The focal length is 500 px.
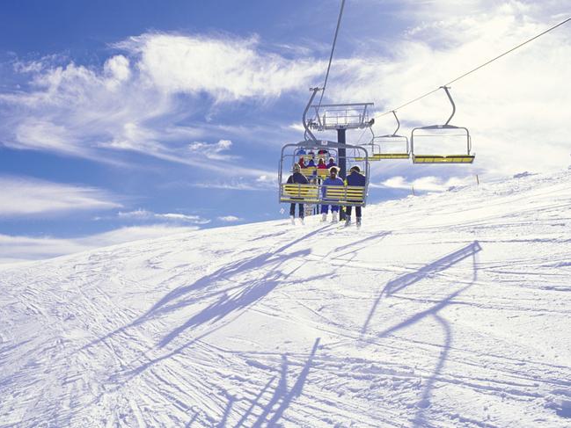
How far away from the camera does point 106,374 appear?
5471 millimetres

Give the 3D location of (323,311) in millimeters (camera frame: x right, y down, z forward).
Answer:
(494, 1275, 6508)

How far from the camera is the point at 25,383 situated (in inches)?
220

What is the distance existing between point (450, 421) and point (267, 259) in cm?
694

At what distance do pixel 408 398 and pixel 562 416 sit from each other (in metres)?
1.10

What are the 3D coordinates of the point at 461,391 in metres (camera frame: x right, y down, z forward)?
(1.43, 1.45, 4.07)

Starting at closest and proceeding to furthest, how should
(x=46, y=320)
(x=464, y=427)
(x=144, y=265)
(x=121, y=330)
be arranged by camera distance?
1. (x=464, y=427)
2. (x=121, y=330)
3. (x=46, y=320)
4. (x=144, y=265)

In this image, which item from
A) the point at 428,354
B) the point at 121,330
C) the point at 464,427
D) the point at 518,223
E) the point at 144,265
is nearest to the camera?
the point at 464,427

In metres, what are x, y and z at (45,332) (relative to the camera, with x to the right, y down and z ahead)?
(-3.66, 1.81, 7.59)

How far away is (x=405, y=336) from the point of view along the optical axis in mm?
5306

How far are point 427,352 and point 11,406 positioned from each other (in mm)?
4190

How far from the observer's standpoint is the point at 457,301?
6.13m

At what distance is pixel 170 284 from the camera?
9.67 m

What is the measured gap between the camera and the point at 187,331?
661 centimetres

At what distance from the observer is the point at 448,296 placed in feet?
20.9

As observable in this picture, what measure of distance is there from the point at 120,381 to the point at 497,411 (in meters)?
3.65

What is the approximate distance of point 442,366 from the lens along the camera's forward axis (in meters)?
4.51

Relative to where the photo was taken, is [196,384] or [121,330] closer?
[196,384]

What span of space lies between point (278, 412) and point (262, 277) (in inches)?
190

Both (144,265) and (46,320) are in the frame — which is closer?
(46,320)

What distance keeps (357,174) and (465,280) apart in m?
6.69

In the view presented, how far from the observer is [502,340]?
4900mm

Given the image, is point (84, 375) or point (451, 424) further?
point (84, 375)
